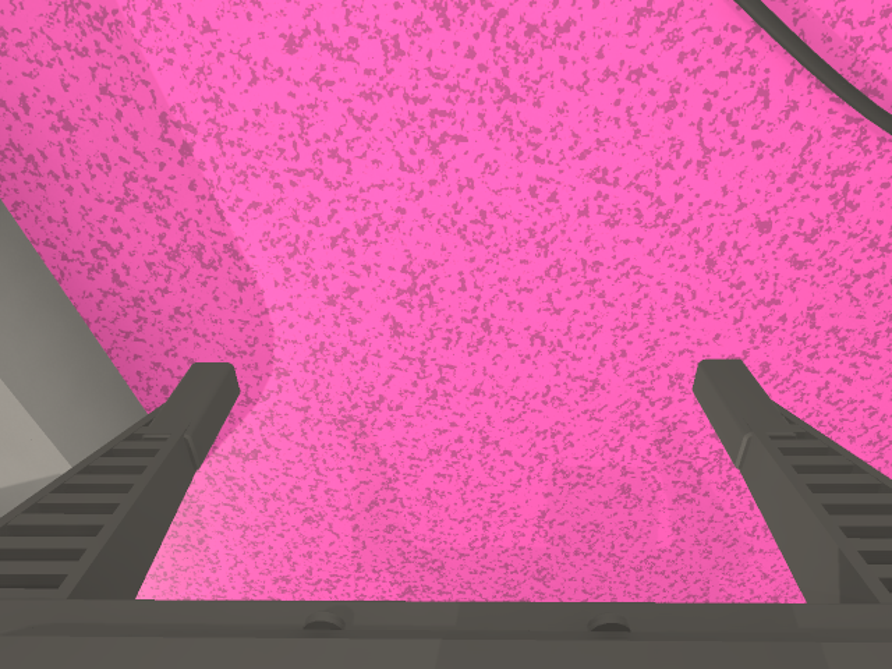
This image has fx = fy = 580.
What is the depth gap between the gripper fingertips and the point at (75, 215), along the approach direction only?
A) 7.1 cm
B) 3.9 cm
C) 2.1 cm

A) 7.1 cm

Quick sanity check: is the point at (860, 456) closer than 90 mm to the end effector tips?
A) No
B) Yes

A) No

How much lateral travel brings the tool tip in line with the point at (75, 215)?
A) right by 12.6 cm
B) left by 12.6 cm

B) left by 12.6 cm

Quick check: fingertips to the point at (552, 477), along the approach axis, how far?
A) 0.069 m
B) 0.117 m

A) 0.069 m

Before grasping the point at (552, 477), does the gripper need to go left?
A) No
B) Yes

A) No

